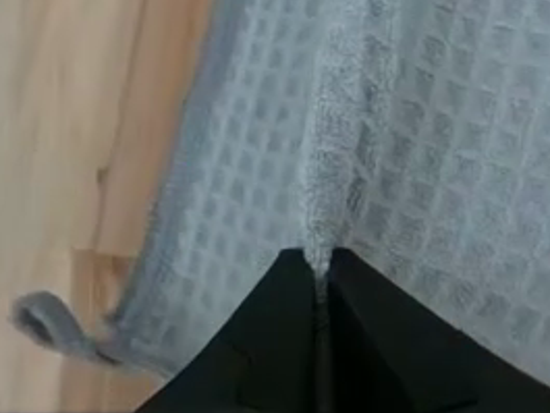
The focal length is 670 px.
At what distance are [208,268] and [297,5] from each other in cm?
7.6

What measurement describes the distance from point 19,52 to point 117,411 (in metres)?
0.128

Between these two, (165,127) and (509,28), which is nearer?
(509,28)

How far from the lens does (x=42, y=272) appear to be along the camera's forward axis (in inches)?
8.38

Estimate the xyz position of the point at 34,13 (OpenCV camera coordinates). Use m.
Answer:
(-0.086, -0.069, 0.232)

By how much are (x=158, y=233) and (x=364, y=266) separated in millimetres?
103

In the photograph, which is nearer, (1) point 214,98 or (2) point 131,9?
(1) point 214,98

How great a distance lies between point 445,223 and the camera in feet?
0.488

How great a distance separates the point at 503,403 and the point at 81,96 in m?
0.184

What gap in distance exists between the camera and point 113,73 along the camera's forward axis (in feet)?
0.698

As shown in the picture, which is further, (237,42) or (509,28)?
(237,42)

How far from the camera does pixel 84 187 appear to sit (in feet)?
0.692

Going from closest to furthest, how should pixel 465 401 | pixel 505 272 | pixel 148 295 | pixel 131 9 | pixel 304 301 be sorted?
pixel 465 401 → pixel 304 301 → pixel 505 272 → pixel 148 295 → pixel 131 9

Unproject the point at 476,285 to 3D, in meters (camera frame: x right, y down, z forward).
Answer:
(0.043, 0.017, 0.146)

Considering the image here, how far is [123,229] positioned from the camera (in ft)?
0.662

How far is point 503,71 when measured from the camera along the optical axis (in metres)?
0.153

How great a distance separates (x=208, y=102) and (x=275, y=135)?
25 millimetres

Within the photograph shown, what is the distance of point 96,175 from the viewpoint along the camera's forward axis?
20.9 centimetres

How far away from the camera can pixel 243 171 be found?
183 mm

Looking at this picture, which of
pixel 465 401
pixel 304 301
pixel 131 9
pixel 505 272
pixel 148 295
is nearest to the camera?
pixel 465 401

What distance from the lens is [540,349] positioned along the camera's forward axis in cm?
14.5

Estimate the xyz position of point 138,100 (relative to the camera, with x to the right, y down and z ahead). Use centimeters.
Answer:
(-4.3, -3.3, 20.7)

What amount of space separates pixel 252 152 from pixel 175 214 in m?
0.029
